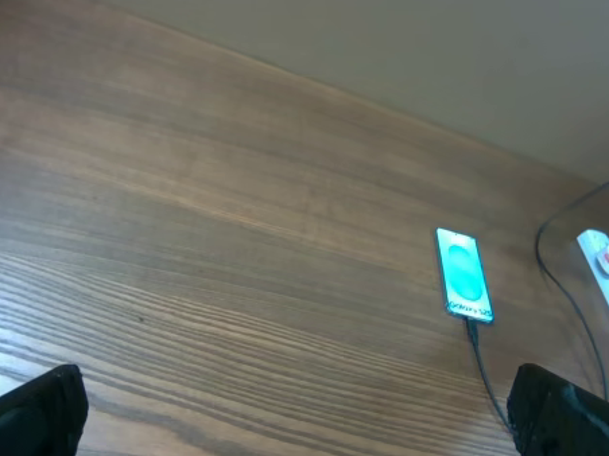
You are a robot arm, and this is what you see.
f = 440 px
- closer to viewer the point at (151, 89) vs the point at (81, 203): The point at (81, 203)
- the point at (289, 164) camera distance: 0.640 m
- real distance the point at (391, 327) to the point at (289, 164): 0.273 m
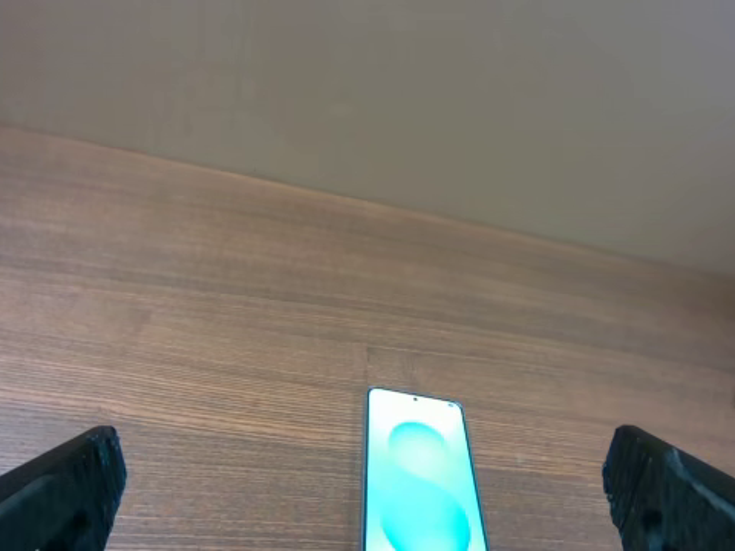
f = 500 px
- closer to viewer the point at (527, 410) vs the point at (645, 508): The point at (645, 508)
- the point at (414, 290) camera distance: 0.484 m
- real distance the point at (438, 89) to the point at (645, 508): 0.547 m
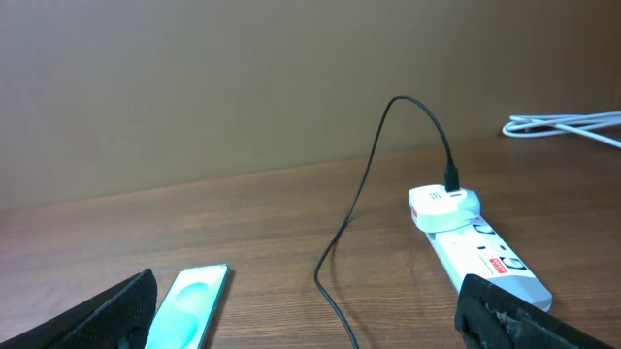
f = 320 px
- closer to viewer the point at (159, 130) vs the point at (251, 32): The point at (251, 32)
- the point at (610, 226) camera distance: 0.337 m
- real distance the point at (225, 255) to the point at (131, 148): 0.376 m
